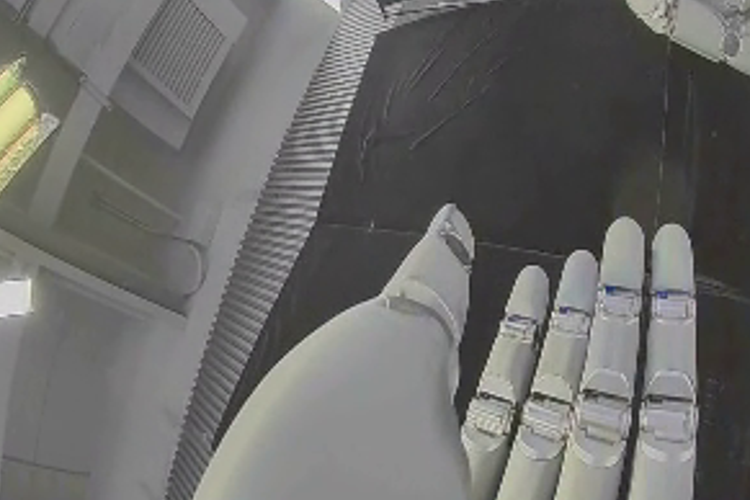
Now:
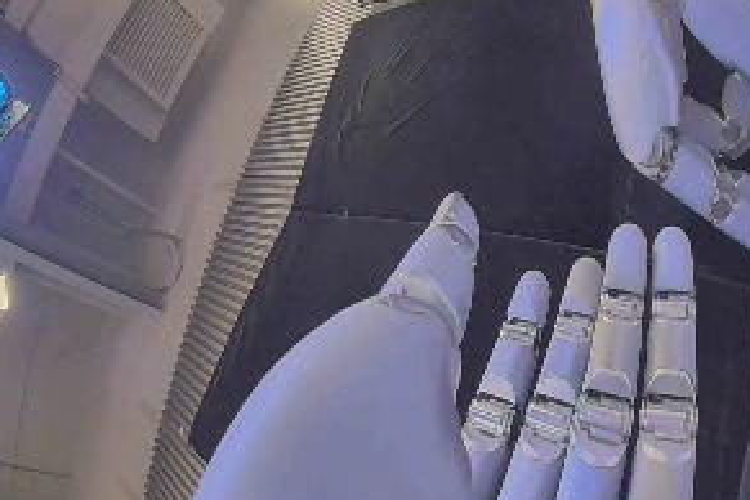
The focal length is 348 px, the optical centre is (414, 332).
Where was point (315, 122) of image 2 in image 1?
[339, 134]
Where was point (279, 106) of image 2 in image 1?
[303, 117]
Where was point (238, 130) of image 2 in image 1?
[262, 139]
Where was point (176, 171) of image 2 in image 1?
[200, 179]
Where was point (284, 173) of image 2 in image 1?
[309, 184]
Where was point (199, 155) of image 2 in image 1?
[223, 164]
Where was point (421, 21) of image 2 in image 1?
[445, 34]
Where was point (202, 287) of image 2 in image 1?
[225, 294]
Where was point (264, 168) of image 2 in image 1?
[288, 178]
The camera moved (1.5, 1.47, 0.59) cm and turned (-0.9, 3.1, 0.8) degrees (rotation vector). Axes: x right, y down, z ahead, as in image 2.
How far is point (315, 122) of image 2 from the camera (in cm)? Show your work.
In image 1: (339, 134)
Lens distortion: too large to triangulate
Depth ≈ 123.8 cm
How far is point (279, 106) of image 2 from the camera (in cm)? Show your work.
In image 1: (303, 117)
Lens distortion: too large to triangulate
Depth ≈ 144.3 cm
